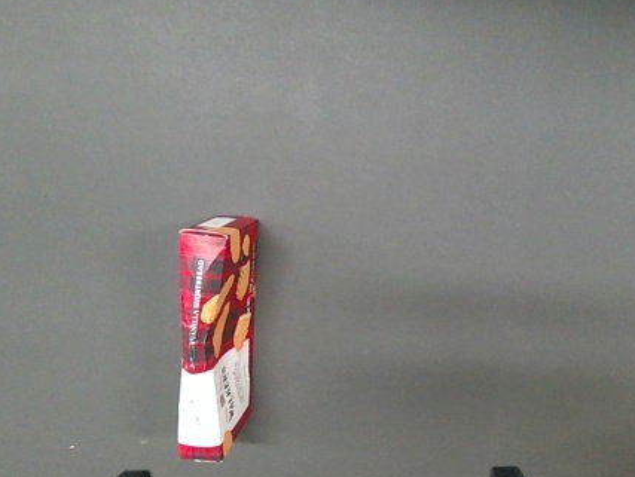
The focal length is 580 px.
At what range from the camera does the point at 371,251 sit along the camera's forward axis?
53.4 centimetres

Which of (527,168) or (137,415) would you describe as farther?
(137,415)

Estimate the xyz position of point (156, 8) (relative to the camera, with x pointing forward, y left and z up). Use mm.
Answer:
(513, 134, 193)

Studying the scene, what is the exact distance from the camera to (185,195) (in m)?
0.54

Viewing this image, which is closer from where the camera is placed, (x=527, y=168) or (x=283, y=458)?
(x=527, y=168)

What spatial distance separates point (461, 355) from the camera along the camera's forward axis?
0.55m

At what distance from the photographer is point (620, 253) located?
51.4 centimetres

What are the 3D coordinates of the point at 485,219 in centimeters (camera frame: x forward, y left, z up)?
(52.0, -15.3, 1.7)

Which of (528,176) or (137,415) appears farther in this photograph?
(137,415)

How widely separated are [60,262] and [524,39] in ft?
1.52

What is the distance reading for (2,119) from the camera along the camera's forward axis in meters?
0.54

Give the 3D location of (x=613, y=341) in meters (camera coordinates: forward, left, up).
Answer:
(0.529, -0.285, -0.098)

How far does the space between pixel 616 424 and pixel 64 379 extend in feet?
1.81

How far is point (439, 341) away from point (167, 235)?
27.7 centimetres

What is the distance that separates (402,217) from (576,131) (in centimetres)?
17.0

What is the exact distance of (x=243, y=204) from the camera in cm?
53.5

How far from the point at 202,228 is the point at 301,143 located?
11.4 cm

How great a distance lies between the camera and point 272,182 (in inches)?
20.87

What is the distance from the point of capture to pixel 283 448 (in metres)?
0.58

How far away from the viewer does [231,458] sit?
61.1 centimetres

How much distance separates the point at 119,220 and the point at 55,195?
0.06 meters
